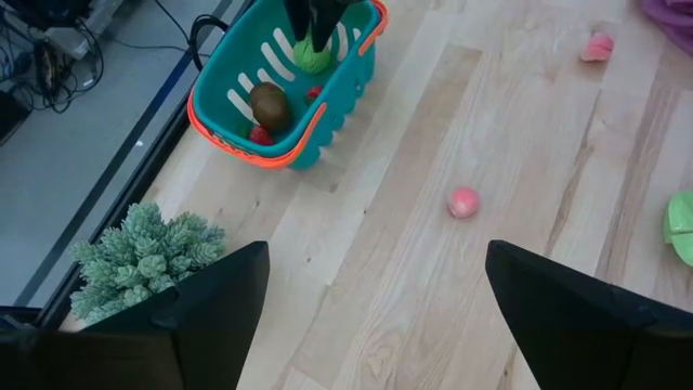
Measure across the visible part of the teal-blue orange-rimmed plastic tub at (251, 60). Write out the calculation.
True size ≈ 16.9 cm
Edge pixels: (232, 28), (352, 109)
Apparent size = sqrt((352 - 232)^2 + (109 - 28)^2) = 145 px
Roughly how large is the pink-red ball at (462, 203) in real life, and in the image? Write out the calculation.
True size ≈ 3.1 cm
Edge pixels: (448, 203), (479, 203)
Apparent size = 479 - 448 = 31 px
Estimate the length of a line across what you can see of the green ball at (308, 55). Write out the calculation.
True size ≈ 4.9 cm
Edge pixels: (294, 46), (326, 67)
Apparent size = sqrt((326 - 294)^2 + (67 - 46)^2) = 38 px
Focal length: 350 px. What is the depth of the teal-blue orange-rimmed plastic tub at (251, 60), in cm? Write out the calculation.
Distance = focal length * true size / apparent size = 350 * 16.9 / 145 = 40.8 cm
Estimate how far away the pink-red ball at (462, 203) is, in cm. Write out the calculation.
Distance = focal length * true size / apparent size = 350 * 3.1 / 31 = 35.0 cm
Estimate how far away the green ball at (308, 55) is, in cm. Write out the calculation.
Distance = focal length * true size / apparent size = 350 * 4.9 / 38 = 45.1 cm
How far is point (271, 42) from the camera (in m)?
0.459
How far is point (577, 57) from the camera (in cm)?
41.6
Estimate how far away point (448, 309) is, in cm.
35.5
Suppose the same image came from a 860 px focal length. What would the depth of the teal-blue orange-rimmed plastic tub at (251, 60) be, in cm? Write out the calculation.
Distance = focal length * true size / apparent size = 860 * 16.9 / 145 = 100.2 cm
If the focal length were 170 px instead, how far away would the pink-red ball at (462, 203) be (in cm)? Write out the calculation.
Distance = focal length * true size / apparent size = 170 * 3.1 / 31 = 17.0 cm
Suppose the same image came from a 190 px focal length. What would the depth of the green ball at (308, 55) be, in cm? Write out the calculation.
Distance = focal length * true size / apparent size = 190 * 4.9 / 38 = 24.5 cm
